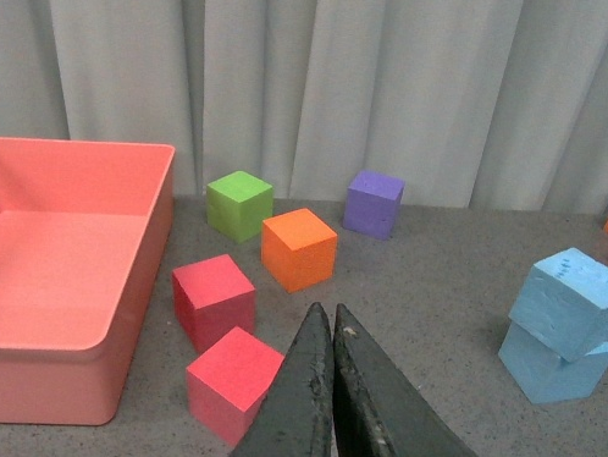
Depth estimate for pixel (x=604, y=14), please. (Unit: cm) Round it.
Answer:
Along the camera's viewing axis, pixel (x=604, y=14) is 59 centimetres out.
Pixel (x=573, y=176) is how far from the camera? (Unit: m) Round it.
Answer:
The range from the camera to pixel (x=573, y=176) is 0.74 metres.
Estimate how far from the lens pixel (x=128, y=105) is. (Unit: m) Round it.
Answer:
Pixel (x=128, y=105) appears at a camera distance of 0.63 metres.
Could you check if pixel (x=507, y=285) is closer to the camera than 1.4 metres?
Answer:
Yes.
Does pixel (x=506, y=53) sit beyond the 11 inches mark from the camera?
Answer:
Yes.
